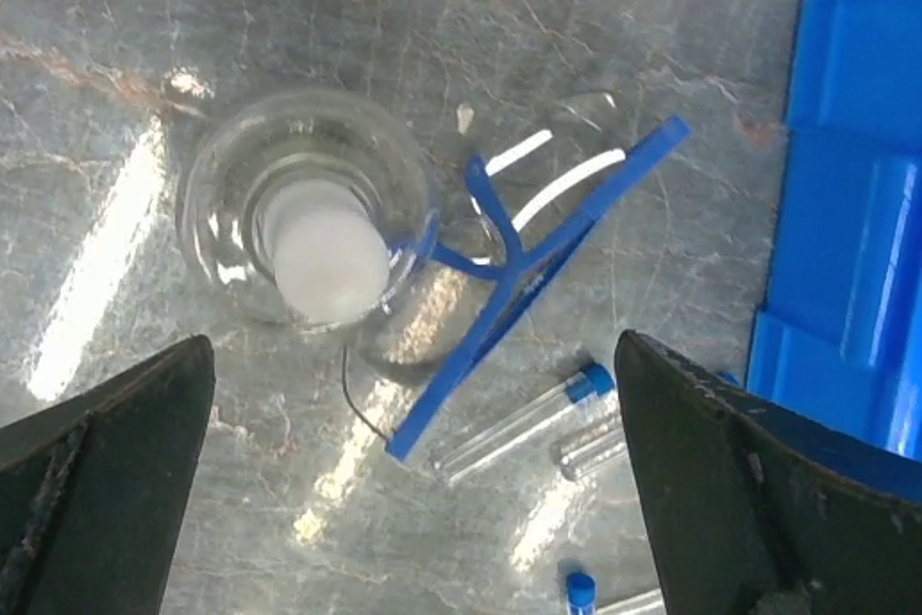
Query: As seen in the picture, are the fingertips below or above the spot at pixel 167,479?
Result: above
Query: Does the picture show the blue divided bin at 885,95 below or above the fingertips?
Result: above
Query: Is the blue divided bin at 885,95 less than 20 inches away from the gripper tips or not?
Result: yes
